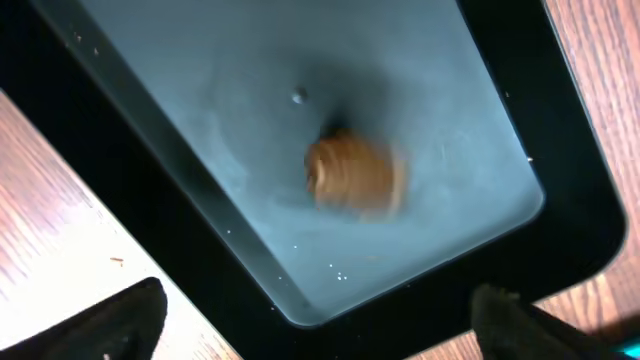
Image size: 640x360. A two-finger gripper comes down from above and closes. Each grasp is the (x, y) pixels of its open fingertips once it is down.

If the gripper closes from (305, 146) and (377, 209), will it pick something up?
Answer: No

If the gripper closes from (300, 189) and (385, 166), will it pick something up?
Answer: Yes

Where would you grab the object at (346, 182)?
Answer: [[287, 177], [397, 170]]

